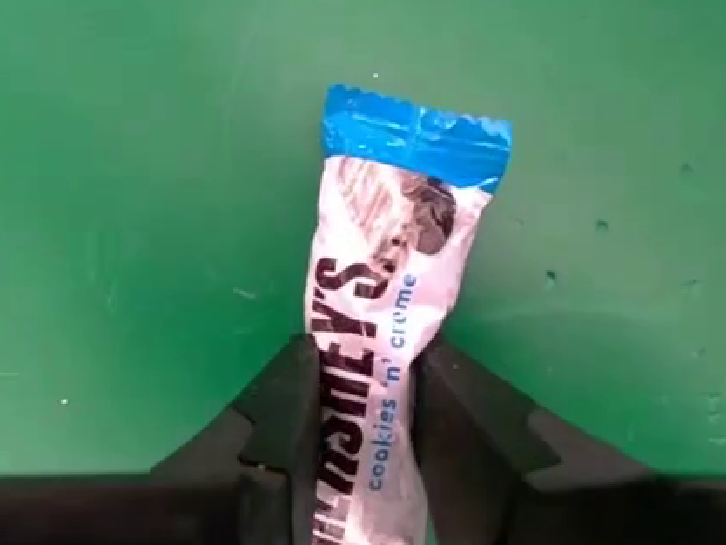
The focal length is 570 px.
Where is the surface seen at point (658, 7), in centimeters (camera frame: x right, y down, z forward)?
(5.0, -4.5, 10.0)

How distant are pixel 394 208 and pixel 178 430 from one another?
0.188 feet

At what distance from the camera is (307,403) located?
74 mm

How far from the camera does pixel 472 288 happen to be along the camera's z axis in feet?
0.338

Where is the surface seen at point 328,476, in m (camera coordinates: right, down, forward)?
(-0.006, 0.034, 0.093)

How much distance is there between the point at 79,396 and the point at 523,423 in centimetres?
7.9

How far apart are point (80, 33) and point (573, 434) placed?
101mm

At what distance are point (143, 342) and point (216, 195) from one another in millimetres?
30

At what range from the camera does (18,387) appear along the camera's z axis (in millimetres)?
102

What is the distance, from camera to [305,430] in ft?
0.223

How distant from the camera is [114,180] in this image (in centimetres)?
9.9

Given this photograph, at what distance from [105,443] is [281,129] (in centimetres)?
6.7

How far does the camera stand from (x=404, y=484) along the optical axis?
94 mm

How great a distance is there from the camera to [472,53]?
3.91 inches

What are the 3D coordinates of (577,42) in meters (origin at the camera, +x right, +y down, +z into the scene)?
(0.037, -0.039, 0.100)

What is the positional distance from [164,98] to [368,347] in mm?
56

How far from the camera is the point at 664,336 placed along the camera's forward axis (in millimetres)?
105

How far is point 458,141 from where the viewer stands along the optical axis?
0.294 ft
